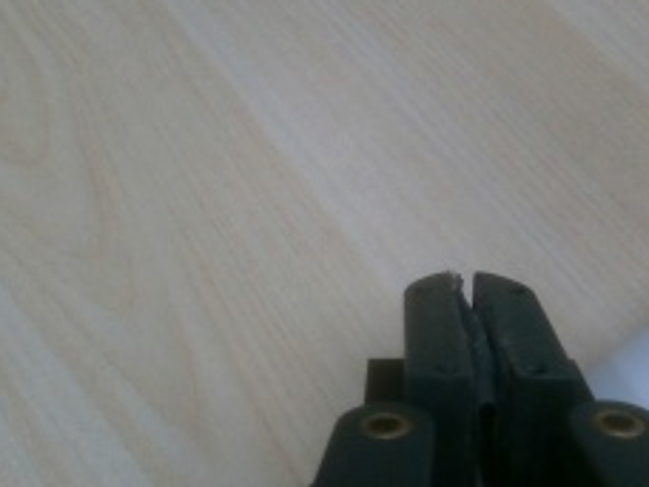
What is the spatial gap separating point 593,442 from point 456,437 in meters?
0.017

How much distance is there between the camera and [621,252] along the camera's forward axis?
0.129 m

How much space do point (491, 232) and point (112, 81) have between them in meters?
0.101

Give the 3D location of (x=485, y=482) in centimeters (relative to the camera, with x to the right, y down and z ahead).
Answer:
(2.1, 3.2, 7.9)

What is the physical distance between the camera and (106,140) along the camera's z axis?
0.156 metres

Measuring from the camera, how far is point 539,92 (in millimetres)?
149

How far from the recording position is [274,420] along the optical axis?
0.122 metres

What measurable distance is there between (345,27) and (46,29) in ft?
0.253

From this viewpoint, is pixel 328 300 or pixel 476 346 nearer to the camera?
pixel 476 346

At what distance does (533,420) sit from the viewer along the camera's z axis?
0.071 meters

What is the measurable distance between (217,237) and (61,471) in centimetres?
5.5

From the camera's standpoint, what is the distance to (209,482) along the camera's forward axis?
0.118m

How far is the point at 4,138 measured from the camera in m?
0.159

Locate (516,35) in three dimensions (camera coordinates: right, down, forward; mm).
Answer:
(49, -53, 157)

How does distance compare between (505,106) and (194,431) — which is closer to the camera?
(194,431)

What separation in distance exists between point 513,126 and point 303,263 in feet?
0.197

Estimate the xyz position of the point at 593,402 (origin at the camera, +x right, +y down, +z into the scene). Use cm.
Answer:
(3.2, 1.9, 6.9)

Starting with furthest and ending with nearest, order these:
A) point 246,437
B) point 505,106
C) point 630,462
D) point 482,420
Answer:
point 505,106 > point 246,437 > point 482,420 > point 630,462

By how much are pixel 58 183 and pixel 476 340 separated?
4.28 inches

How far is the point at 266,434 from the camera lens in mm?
121

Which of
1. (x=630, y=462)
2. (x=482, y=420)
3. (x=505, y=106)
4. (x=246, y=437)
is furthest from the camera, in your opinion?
(x=505, y=106)

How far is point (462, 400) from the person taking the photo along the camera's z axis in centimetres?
7.3

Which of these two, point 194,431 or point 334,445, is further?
point 194,431
